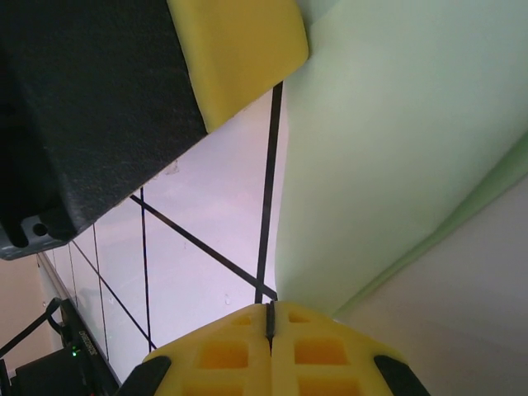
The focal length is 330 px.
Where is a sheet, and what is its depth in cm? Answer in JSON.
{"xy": [396, 148], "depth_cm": 7.5}
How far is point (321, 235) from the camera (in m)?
0.096
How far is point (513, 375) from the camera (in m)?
0.066
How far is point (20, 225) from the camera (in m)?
0.071
